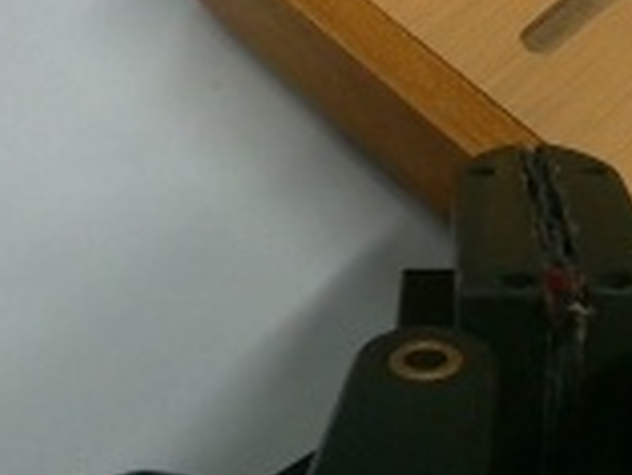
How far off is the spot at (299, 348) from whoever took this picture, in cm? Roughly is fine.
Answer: 12
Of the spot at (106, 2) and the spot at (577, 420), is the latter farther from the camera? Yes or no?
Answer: No.
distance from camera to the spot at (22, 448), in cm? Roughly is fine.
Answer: 12
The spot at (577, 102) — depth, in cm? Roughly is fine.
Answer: 11
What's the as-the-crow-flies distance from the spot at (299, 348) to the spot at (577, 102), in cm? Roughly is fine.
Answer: 5
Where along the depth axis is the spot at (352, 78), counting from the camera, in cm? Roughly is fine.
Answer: 12
